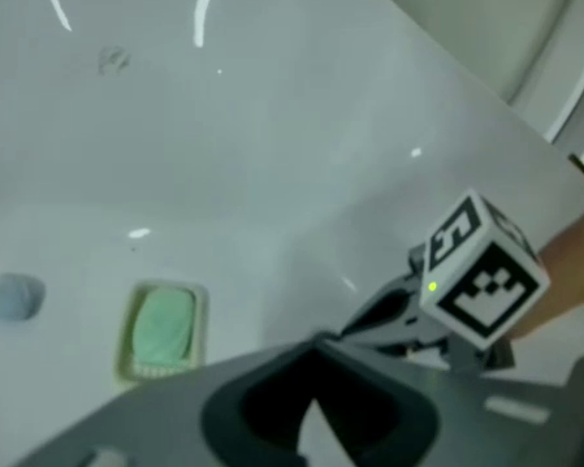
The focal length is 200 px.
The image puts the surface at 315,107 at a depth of 23.9 centimetres.
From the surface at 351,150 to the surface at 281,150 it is 10.4 centimetres.
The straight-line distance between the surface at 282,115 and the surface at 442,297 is 27.1 centimetres.
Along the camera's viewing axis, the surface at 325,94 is 22.8 centimetres out.
